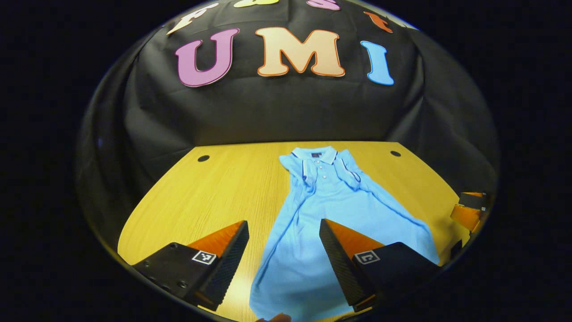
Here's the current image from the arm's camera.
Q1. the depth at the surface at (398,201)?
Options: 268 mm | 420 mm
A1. 268 mm

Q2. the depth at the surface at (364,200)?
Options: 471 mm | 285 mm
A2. 285 mm

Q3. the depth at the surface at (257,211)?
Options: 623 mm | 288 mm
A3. 288 mm

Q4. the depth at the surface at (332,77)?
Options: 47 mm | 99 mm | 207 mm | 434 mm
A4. 434 mm

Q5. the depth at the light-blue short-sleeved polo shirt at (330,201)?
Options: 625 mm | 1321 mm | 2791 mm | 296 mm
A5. 296 mm

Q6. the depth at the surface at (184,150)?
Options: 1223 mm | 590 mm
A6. 590 mm

